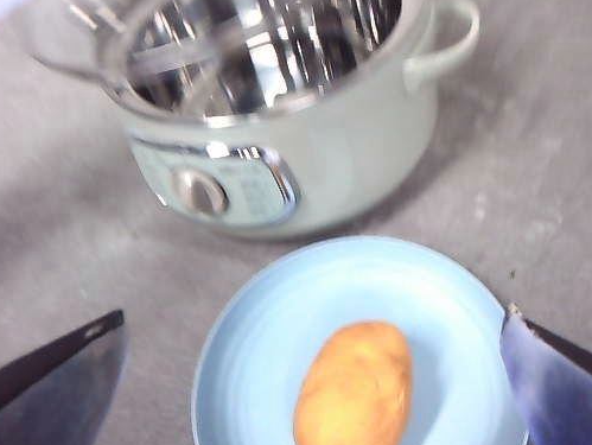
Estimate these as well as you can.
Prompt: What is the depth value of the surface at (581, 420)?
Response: Depth: 96 millimeters.

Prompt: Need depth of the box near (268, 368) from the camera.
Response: I can't tell, because I don't see any box.

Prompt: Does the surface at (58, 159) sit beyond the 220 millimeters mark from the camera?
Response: Yes.

